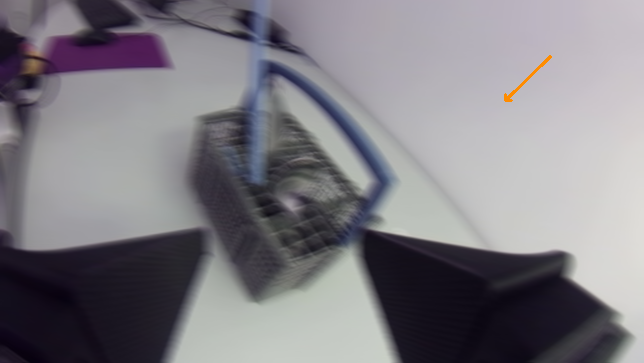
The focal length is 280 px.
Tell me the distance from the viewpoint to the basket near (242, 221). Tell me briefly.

The camera is 29.3 centimetres from the basket near (242, 221).

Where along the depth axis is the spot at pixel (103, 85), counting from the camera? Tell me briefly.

Depth: 43.6 centimetres.

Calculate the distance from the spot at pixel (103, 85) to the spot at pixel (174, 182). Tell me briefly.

Straight line: 31.5 centimetres.

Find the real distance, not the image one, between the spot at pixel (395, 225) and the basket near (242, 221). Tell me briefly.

It comes to 35.0 centimetres.

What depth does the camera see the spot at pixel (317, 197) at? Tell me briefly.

I'd say 33.3 centimetres.

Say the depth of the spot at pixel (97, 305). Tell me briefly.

It's about 3.8 centimetres away.

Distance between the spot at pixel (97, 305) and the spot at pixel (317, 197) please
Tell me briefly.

29.8 centimetres or so.

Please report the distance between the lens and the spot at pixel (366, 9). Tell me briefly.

That's 79.8 centimetres.

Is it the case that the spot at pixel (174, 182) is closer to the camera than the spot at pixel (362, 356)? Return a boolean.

False

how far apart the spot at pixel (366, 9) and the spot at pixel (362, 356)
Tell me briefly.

About 92.9 centimetres, straight-line.

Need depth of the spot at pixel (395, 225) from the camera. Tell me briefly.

Estimated at 55.1 centimetres.

